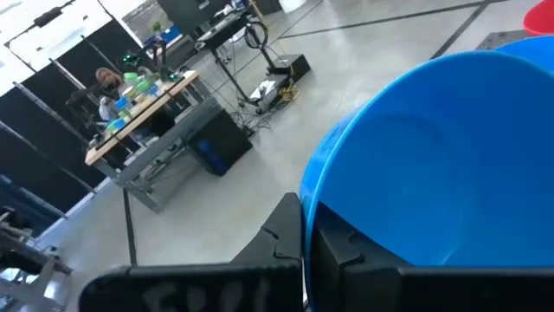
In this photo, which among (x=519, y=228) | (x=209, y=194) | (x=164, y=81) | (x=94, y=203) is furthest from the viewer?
(x=94, y=203)

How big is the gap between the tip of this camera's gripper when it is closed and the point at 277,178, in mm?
2084

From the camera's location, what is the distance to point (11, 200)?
356.3 cm

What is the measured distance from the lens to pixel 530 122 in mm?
116

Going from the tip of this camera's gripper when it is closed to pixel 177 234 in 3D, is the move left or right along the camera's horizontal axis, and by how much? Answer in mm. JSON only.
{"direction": "left", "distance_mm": 875}

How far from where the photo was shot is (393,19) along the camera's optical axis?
10.456 feet

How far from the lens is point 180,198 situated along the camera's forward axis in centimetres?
276.3

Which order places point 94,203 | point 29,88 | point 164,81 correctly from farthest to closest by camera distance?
point 94,203
point 29,88
point 164,81

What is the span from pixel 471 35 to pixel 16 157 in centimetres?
510.9

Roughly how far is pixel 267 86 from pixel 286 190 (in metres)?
1.621

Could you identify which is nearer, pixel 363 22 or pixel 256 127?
pixel 256 127

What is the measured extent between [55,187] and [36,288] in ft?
5.642

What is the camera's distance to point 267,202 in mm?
2052

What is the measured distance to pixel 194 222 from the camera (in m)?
2.348

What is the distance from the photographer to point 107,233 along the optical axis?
304.3 cm

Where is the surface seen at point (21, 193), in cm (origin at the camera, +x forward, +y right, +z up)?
(362.3, -337.4, -45.8)

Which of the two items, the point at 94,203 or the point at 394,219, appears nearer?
the point at 394,219

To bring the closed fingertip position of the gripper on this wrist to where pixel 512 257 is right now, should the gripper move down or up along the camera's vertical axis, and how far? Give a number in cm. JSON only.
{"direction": "down", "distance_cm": 2.6}

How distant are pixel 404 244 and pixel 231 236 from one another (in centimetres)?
195.3

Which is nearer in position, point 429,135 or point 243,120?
point 429,135

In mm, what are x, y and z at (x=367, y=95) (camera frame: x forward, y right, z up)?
(2372, 745, 532)

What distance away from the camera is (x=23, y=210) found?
12.013ft

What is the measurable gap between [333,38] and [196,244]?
303.0cm

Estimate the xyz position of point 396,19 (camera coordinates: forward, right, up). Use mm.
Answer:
(3150, 1330, 1575)

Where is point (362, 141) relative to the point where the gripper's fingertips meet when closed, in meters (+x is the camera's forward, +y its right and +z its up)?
(0.020, 0.028, 0.027)

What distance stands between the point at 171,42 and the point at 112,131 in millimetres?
2352

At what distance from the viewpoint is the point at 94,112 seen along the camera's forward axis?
9.405ft
